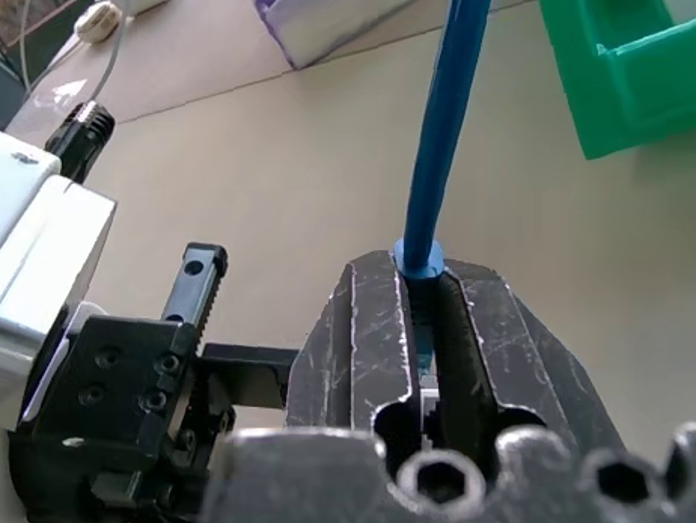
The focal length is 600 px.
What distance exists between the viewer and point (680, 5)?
0.184 meters

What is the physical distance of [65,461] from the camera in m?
0.125

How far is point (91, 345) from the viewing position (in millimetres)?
134

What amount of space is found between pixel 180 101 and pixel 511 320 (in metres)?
0.416

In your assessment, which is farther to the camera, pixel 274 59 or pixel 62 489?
pixel 274 59

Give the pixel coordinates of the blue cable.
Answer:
(452,95)

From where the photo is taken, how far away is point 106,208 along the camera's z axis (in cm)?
12.2

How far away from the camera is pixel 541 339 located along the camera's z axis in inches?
2.85

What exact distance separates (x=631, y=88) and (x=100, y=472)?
164mm

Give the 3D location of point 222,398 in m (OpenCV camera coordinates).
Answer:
(-0.033, 0.036, 0.158)

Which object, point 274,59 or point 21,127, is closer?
point 274,59

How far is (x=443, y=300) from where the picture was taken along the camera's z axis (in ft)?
0.275

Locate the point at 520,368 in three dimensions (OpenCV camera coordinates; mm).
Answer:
(20, 12, 67)

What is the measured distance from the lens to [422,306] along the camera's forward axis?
0.292 feet

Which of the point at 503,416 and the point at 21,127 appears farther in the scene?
the point at 21,127

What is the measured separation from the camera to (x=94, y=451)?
12.2 cm

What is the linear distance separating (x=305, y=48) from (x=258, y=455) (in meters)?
0.334
